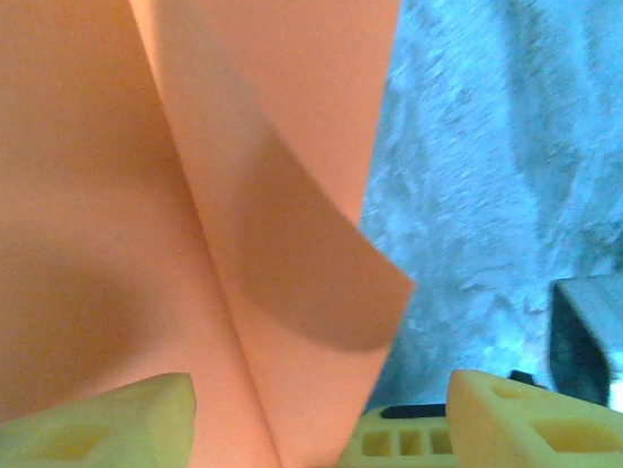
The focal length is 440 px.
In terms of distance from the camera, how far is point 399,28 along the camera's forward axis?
0.121 metres

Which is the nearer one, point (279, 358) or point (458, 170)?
point (279, 358)

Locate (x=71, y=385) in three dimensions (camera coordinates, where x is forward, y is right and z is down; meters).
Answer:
(0.094, -0.051, 0.032)

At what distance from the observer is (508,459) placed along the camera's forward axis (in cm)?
6.5

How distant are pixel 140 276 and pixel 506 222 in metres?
0.167

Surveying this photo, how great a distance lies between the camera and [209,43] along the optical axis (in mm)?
89

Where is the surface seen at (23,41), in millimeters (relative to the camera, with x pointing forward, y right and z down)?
(70, -46, -31)

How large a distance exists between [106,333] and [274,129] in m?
0.060

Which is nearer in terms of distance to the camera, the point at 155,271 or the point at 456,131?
the point at 155,271

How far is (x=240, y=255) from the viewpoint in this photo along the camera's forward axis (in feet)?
0.360

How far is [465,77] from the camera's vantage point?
5.81 inches

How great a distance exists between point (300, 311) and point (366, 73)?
6.7 cm

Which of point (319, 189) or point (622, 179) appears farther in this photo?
point (622, 179)

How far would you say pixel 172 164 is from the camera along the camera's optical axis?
9.3 centimetres

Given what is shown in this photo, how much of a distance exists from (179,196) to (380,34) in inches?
2.71

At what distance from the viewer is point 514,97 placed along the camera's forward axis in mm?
172

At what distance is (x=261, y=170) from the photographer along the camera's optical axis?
10.6 cm

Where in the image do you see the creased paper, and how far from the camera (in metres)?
[172,207], 0.096 metres
